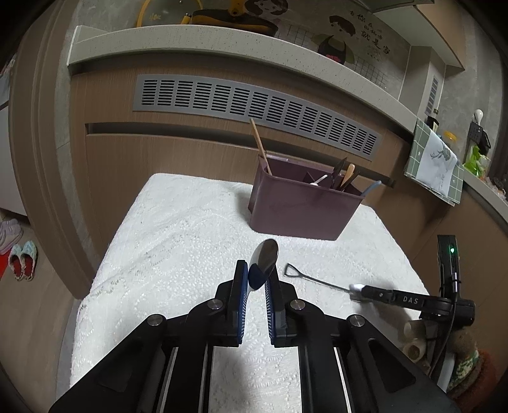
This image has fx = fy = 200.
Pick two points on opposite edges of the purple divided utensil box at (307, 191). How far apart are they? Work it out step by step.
Real size ~ 13.7 cm
Endpoints: (299, 237), (312, 163)
Apparent size = sqrt((312 - 299)**2 + (237 - 163)**2) = 75 px
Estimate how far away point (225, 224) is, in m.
0.319
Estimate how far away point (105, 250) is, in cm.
52.1
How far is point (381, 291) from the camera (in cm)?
22.3
